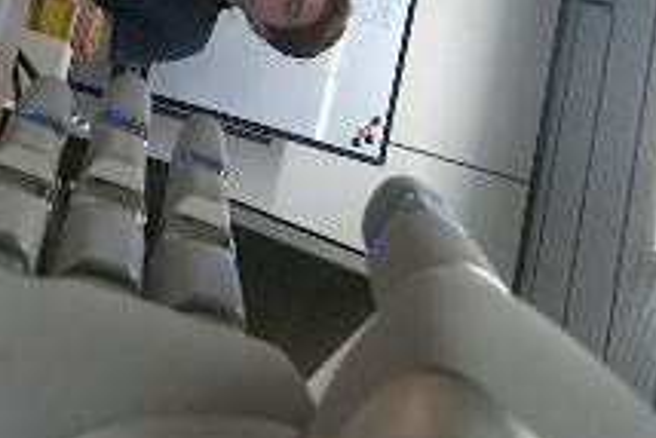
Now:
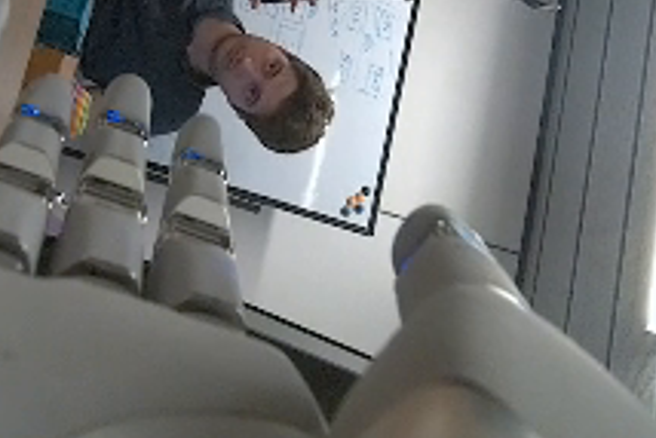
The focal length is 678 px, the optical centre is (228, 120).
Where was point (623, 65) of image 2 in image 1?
out of view
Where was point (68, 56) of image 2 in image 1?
out of view
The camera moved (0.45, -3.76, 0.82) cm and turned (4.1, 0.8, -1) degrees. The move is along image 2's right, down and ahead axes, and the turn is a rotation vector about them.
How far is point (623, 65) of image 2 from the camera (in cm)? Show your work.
Same point in image 1: out of view, so can't triangulate
Estimated depth: about 214.2 cm
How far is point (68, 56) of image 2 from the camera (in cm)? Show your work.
Same point in image 1: out of view, so can't triangulate
Estimated depth: about 71.7 cm
